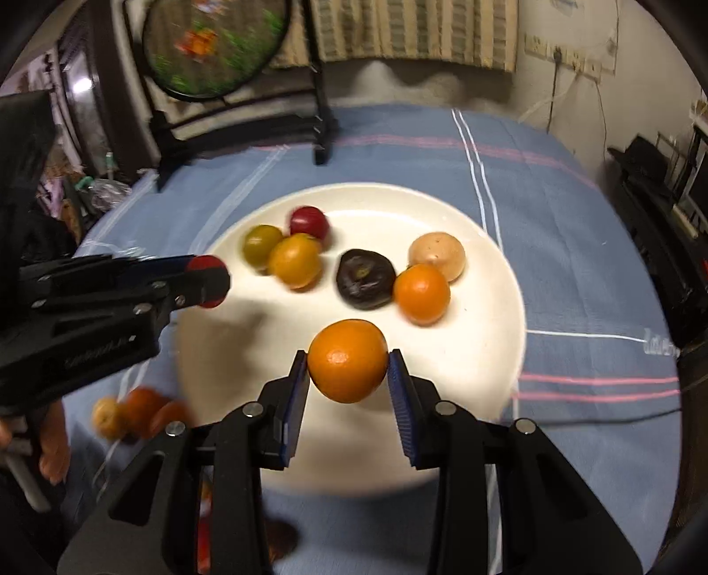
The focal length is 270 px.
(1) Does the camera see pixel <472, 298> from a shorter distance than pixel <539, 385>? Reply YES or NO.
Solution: NO
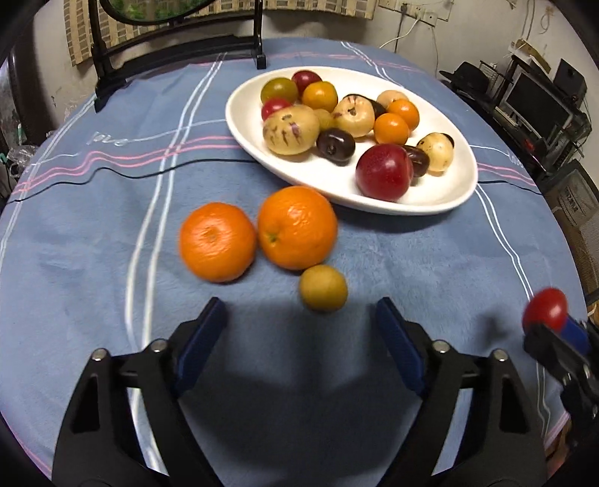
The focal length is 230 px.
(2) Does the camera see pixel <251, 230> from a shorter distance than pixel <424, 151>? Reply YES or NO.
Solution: YES
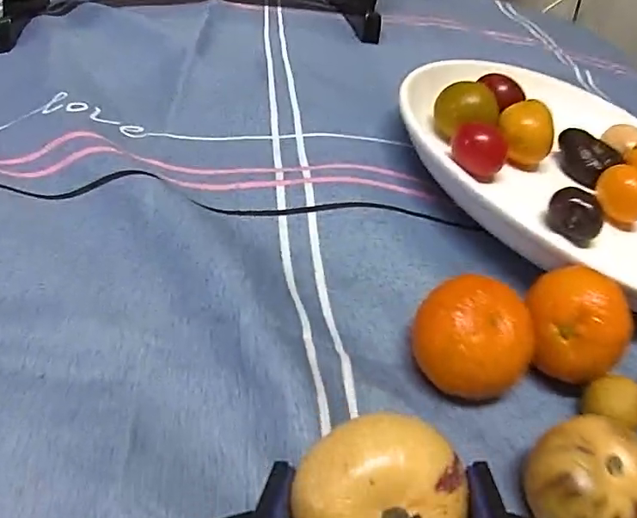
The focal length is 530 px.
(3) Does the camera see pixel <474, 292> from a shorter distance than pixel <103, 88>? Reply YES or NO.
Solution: YES
